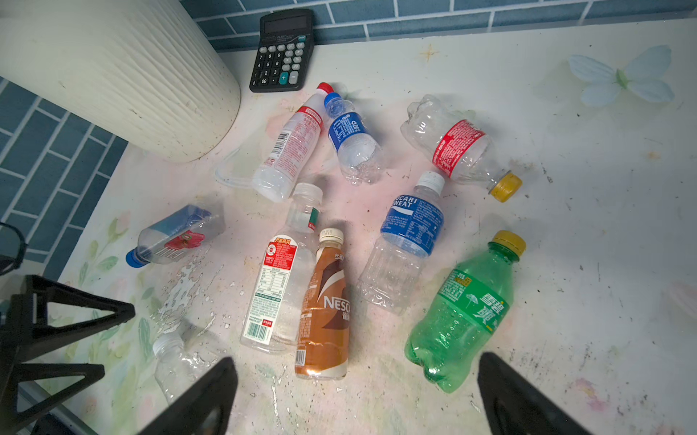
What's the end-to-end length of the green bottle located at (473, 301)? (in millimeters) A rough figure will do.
About 162 mm.
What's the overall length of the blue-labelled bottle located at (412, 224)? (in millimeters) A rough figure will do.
About 165 mm.
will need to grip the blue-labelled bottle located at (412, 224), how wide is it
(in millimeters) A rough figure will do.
About 60 mm.
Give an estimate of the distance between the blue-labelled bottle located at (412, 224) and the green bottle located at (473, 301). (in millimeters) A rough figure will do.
About 90 mm.
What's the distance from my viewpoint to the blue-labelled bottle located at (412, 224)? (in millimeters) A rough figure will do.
About 264 mm.
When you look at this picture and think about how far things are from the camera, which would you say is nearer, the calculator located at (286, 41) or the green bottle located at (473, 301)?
The green bottle.
